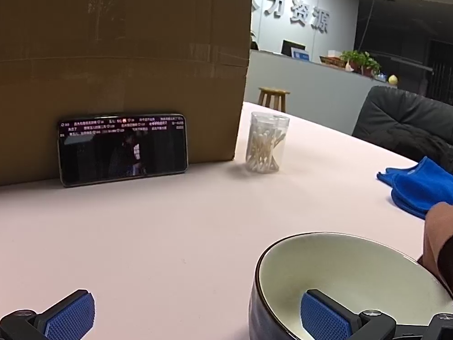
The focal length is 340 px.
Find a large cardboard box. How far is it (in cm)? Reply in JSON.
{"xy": [35, 34], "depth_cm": 29.6}
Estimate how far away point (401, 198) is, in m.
0.42
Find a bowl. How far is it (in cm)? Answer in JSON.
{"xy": [363, 273], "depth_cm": 18.2}
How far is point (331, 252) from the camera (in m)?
0.19
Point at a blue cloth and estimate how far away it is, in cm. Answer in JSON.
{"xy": [424, 185], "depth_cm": 42.6}
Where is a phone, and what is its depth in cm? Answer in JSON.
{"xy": [101, 148], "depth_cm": 37.8}
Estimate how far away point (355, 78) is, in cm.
327.6
